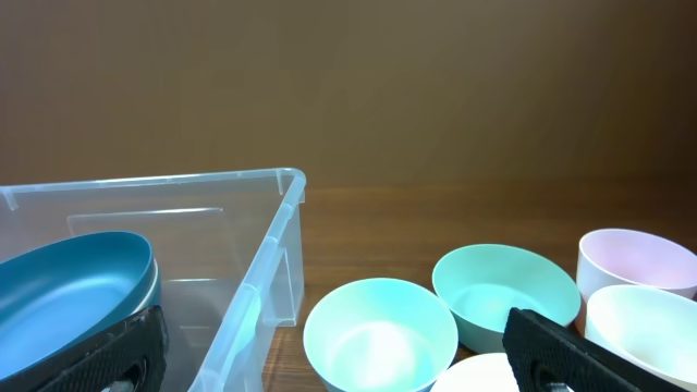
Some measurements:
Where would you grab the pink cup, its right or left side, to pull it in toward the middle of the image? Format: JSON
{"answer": "left"}
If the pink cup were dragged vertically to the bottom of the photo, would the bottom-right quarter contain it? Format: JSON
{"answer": "yes"}
